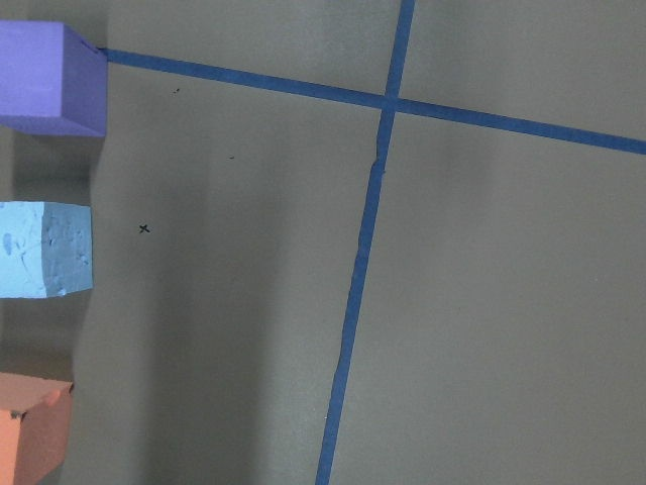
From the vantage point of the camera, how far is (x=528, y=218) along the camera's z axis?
35.2 centimetres

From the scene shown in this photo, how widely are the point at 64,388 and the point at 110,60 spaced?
0.811ft

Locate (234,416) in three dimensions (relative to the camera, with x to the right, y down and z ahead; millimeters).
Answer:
(-68, 134, 356)

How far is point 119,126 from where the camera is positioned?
351mm

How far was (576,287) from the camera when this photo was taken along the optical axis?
354 millimetres

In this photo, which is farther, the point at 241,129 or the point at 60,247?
the point at 241,129

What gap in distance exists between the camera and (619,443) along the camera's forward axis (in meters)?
0.356

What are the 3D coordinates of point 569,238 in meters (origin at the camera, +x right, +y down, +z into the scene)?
(0.186, -0.001, 0.353)

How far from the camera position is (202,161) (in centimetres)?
35.1

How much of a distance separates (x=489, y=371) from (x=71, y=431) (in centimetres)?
32.3

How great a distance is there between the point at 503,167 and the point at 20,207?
333 mm

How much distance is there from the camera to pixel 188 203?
1.155 feet

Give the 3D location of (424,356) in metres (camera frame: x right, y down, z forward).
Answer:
(0.076, 0.088, 0.355)

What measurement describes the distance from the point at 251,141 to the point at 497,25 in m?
0.203

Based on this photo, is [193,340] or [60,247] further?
[193,340]

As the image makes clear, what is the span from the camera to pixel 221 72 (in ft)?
1.147

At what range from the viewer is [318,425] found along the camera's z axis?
0.356m

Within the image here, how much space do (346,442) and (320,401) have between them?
0.037 metres

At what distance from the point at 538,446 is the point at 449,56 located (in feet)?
0.995

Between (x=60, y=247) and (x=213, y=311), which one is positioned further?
(x=213, y=311)

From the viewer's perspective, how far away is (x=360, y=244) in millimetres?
353
